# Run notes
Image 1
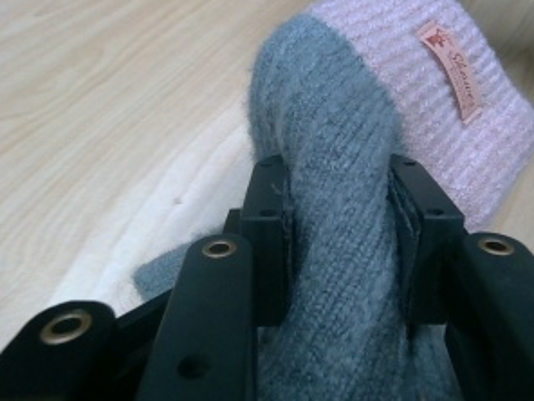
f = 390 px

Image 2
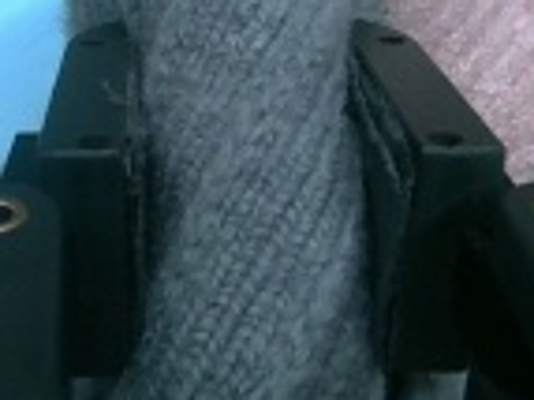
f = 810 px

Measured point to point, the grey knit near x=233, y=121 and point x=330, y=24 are 16 millimetres apart.
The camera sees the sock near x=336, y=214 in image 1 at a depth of 87 millimetres.
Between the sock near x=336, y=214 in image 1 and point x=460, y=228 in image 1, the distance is 26 millimetres.
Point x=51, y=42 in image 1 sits 278 millimetres from the camera.
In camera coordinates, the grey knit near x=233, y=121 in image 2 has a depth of 88 millimetres.
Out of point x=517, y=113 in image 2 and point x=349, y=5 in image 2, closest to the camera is point x=349, y=5 in image 2.
